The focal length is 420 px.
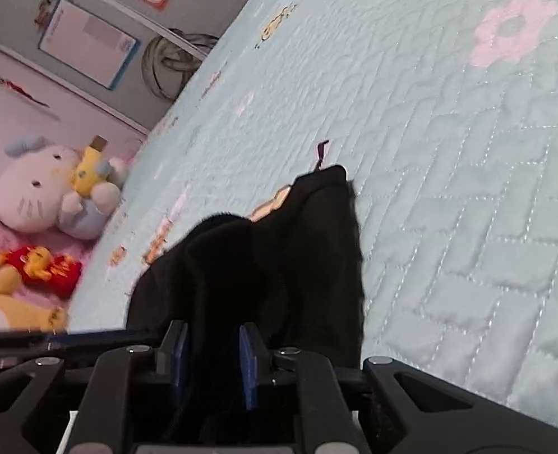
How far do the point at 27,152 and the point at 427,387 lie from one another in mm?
1894

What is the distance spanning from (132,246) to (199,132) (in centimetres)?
24.7

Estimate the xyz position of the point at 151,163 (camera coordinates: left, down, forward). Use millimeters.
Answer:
(364, -186, 1169)

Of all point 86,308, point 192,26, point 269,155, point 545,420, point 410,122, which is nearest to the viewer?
point 545,420

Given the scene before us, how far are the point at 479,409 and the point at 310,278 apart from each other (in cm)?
12.3

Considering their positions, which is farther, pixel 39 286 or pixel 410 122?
pixel 39 286

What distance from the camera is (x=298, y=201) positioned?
21.3cm

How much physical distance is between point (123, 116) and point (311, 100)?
8.720ft

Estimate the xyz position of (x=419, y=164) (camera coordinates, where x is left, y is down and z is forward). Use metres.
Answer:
(-0.063, -0.027, 0.180)

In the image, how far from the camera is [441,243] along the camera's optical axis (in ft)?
0.476

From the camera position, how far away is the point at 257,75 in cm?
59.1

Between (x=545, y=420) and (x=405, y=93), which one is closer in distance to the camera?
(x=545, y=420)

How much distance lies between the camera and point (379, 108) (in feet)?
0.788

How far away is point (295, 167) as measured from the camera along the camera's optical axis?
0.995ft

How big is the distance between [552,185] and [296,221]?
0.407 ft

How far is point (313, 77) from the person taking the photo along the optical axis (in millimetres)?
360

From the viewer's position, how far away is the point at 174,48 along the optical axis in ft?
7.815

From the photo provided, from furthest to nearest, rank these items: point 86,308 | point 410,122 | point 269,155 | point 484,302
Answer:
point 86,308, point 269,155, point 410,122, point 484,302

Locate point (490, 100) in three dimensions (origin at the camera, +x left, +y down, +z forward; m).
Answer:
(-0.091, -0.052, 0.156)

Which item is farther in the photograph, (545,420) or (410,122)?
(410,122)

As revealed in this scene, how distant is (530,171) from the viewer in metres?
0.123

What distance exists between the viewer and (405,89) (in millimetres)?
223

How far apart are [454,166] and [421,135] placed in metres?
0.036
